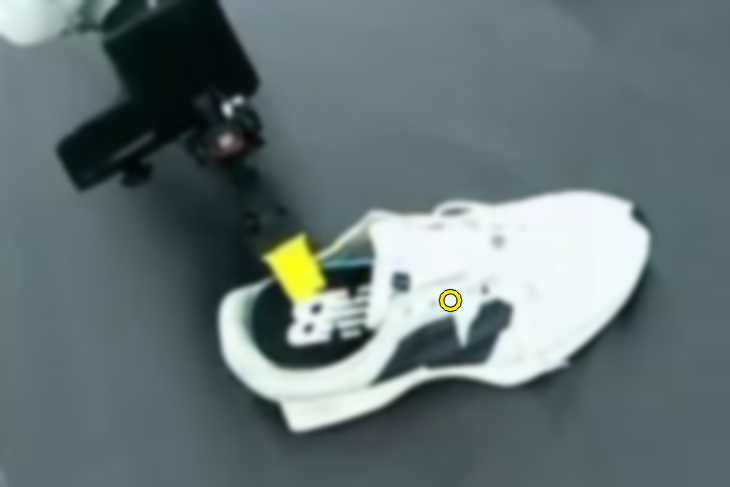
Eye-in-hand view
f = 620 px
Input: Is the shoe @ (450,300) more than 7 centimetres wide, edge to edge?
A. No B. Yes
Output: B
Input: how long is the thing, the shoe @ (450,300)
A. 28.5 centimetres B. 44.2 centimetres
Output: A
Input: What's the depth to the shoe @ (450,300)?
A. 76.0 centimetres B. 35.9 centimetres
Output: B
